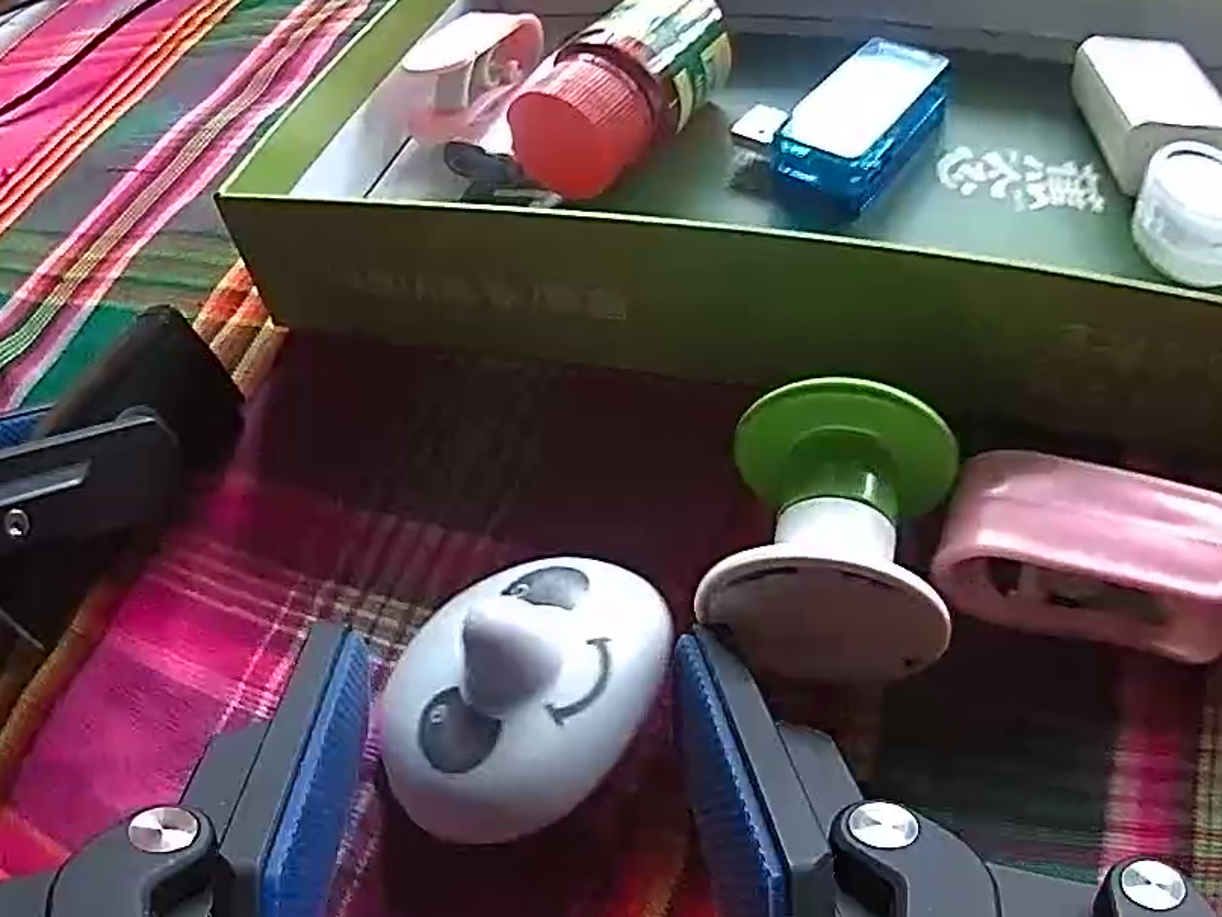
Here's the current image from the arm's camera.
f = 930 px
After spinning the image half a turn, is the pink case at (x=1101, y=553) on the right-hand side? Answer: No
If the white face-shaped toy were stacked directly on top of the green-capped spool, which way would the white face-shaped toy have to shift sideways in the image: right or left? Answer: Right
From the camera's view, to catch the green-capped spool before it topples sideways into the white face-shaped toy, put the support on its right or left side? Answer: Left
